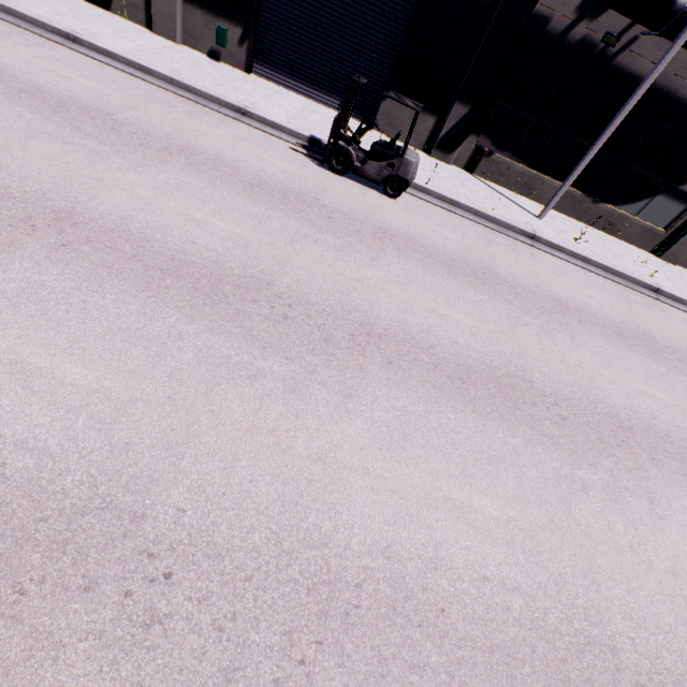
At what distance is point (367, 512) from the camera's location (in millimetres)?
3746

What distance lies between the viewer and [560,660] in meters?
3.40

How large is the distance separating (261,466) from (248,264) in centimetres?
354

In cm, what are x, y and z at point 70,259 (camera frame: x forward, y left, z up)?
(471, 375, 116)

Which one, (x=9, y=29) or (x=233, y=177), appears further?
(x=9, y=29)

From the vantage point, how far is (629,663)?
360cm

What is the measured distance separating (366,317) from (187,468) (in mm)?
3656

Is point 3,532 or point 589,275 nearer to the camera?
point 3,532

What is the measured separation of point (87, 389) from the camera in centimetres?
364

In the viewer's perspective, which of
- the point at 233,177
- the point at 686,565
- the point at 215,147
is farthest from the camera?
the point at 215,147

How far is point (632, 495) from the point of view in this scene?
5.25 metres

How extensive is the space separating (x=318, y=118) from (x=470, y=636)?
14.0 metres

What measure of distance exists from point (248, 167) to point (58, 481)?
763cm

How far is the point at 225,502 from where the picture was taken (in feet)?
11.0

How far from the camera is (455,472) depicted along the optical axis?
446 cm

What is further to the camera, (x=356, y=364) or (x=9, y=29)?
(x=9, y=29)

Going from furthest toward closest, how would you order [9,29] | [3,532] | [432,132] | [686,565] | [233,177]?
[432,132], [9,29], [233,177], [686,565], [3,532]

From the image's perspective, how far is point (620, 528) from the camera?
4.75 meters

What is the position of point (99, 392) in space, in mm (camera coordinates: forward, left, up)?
(3658, 2601, -520)

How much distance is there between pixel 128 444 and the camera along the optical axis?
3.41 m

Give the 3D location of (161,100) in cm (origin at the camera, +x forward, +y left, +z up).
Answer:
(933, 494, 660)

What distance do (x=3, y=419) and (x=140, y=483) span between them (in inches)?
55.2

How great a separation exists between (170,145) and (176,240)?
370cm
